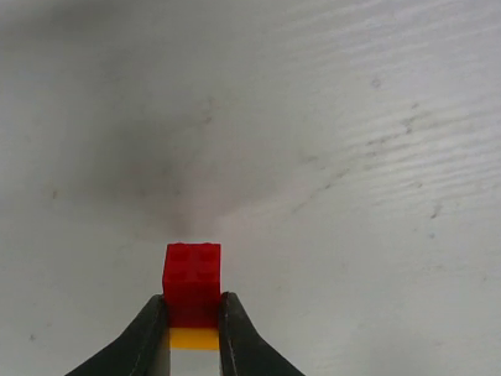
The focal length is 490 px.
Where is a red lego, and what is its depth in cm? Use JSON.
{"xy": [191, 278], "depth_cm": 13.5}
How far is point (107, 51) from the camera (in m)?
0.145
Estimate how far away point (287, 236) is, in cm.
17.8
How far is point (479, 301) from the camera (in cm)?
19.1
